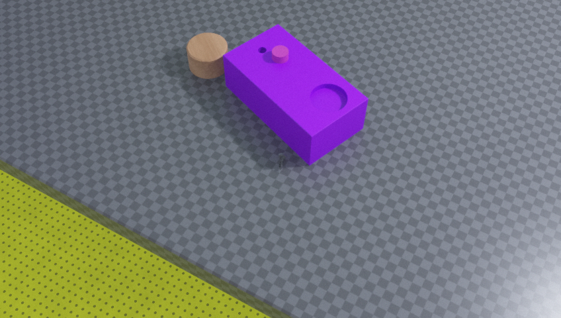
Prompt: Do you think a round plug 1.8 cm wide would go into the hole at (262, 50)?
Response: Nope.

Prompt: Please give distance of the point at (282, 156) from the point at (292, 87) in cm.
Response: 6.7

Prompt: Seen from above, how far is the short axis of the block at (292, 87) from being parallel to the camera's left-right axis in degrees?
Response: 40

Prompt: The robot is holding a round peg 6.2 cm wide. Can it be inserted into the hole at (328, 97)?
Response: Nope.

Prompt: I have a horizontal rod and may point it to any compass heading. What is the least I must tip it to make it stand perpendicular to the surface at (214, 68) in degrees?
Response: 0

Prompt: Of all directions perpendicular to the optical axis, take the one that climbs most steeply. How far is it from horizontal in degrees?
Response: 36

